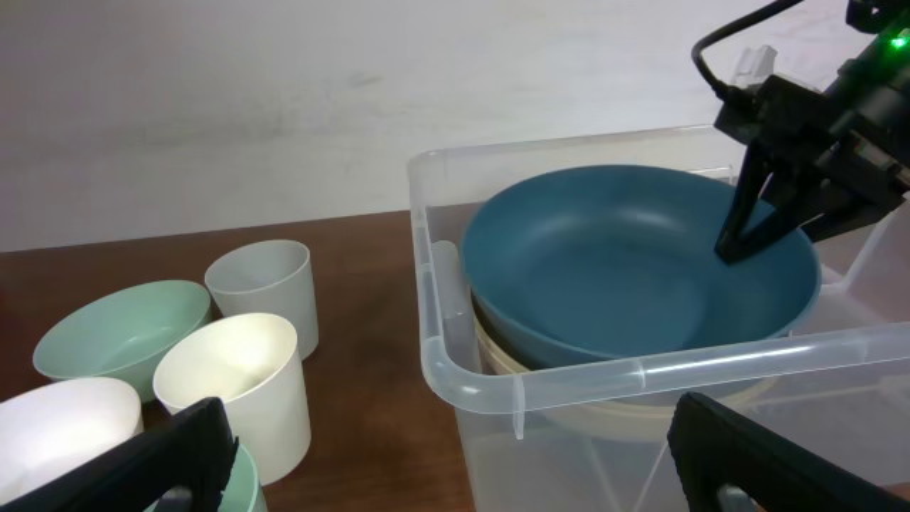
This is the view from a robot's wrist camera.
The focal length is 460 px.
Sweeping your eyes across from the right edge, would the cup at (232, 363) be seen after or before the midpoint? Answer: after
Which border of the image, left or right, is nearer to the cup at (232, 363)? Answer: left
